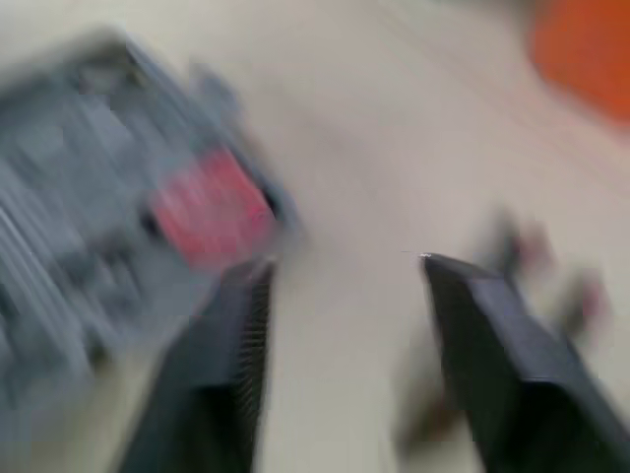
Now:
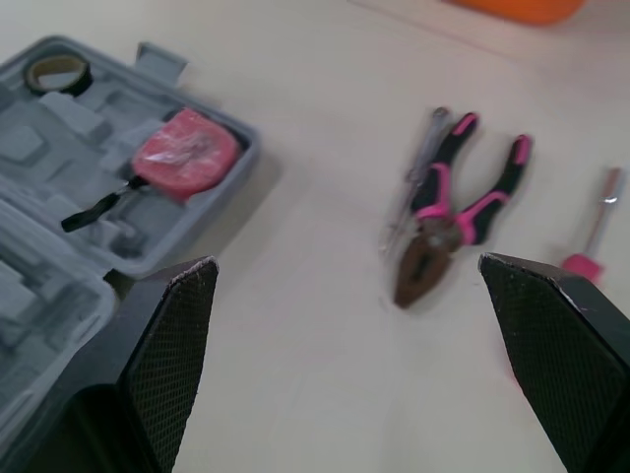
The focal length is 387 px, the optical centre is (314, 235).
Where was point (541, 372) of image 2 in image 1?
on the gripper
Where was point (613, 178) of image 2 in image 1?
out of view
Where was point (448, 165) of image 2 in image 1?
hidden
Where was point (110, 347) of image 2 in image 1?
on the gripper
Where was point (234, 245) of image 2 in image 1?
hidden
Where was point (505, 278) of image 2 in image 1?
on the gripper
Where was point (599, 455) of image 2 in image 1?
on the gripper
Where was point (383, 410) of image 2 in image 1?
out of view
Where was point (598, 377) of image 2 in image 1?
on the gripper
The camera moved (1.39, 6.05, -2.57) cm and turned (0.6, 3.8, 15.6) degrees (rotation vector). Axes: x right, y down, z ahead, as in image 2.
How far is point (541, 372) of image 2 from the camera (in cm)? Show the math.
In image 1: it moves with the camera, so can't triangulate
Depth by eye ~ 7.5 cm
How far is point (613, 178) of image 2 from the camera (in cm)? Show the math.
In image 1: out of view, so can't triangulate
Depth by eye ~ 25.1 cm
